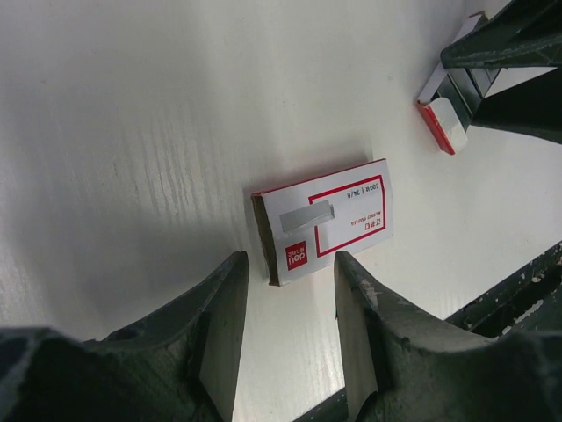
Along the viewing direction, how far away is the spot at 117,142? Estimated at 123 millimetres.
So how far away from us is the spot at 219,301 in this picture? Looks like 94 millimetres.
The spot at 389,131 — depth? Estimated at 190 millimetres.
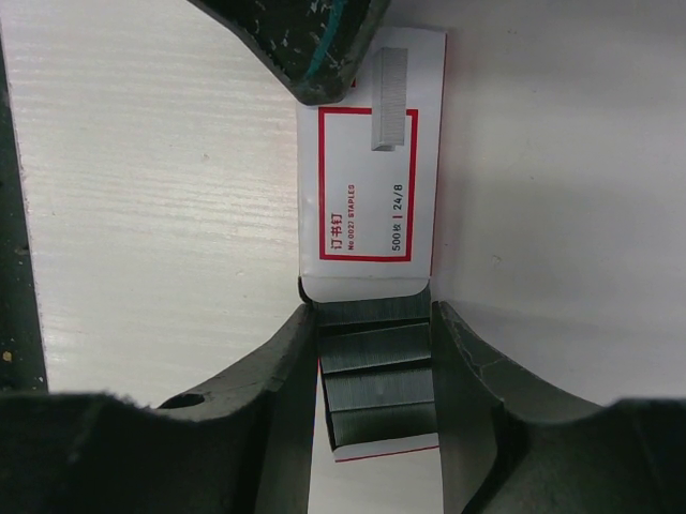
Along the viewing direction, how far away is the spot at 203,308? Estimated at 160 millimetres.
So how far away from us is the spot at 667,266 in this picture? Looks like 137 millimetres.
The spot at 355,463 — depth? Estimated at 172 millimetres.
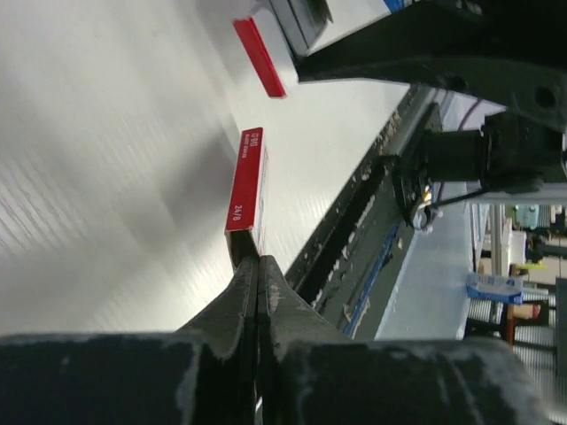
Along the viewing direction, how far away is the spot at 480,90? Estimated at 143 millimetres.
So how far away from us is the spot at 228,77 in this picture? Looks like 189 millimetres.
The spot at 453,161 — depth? Estimated at 440 millimetres.
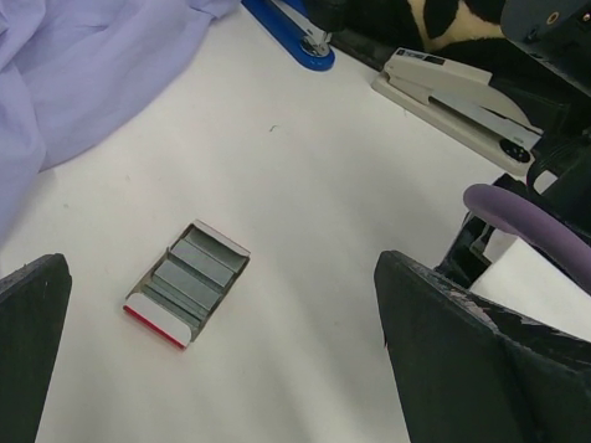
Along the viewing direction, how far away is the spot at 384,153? Estimated at 432 millimetres.
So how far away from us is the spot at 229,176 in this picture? Looks like 358 millimetres.
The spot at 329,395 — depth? Estimated at 289 millimetres.
